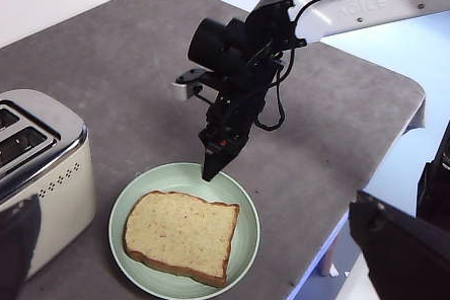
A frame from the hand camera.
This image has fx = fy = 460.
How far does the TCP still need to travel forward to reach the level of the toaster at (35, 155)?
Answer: 361 millimeters in the pointing direction.
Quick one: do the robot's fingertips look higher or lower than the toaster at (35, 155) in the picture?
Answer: In the picture, the robot's fingertips appear lower than the toaster at (35, 155).
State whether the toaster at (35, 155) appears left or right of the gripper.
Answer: Left, as far as I can tell.
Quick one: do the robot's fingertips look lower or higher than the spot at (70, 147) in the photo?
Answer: The robot's fingertips are lower in the photo.
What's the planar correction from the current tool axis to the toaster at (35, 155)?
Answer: It's 185 millimeters left and 155 millimeters down in the gripper's frame.
